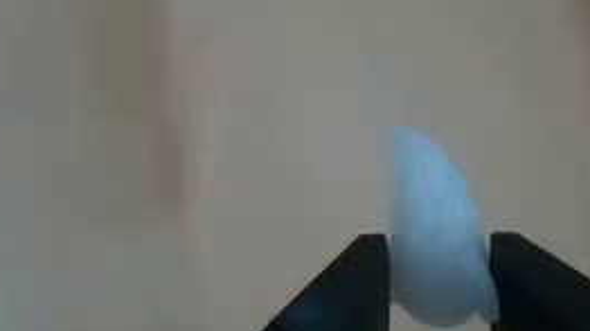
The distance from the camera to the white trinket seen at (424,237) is 11.0 centimetres.
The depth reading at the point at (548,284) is 8.4 centimetres.
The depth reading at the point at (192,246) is 18.2 centimetres.
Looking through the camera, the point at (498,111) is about 18.5 centimetres away.
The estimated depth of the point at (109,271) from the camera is 18.2 centimetres.
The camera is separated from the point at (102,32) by 19.9 centimetres.
